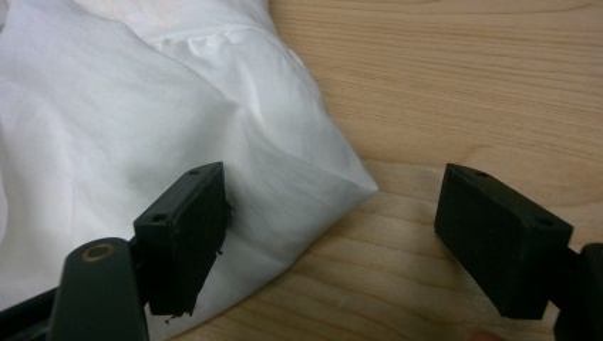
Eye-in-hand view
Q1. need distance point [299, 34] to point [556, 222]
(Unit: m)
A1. That's roughly 0.134 m.

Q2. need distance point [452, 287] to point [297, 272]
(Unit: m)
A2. That's roughly 0.047 m.

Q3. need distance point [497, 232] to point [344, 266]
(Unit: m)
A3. That's roughly 0.046 m.

